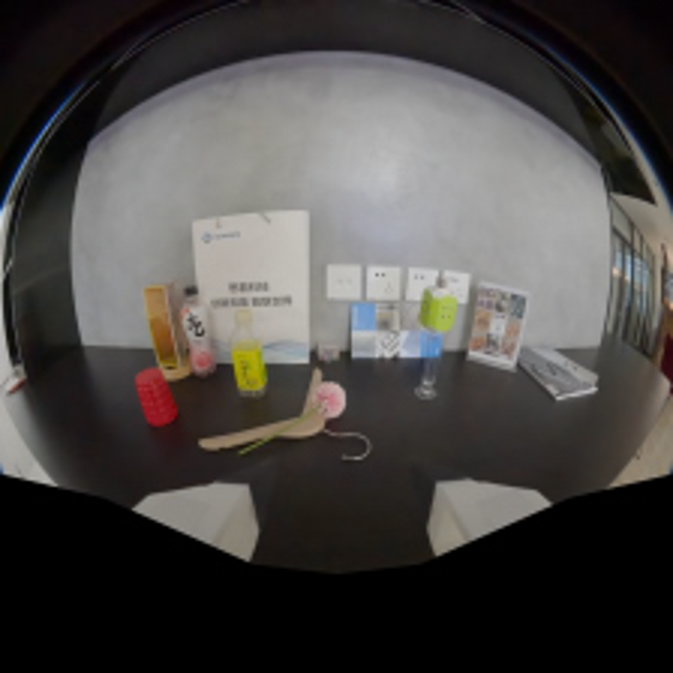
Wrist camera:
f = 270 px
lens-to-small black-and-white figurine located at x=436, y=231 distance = small black-and-white figurine not visible
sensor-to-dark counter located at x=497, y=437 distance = 36.7 cm
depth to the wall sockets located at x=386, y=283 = 63.8 cm
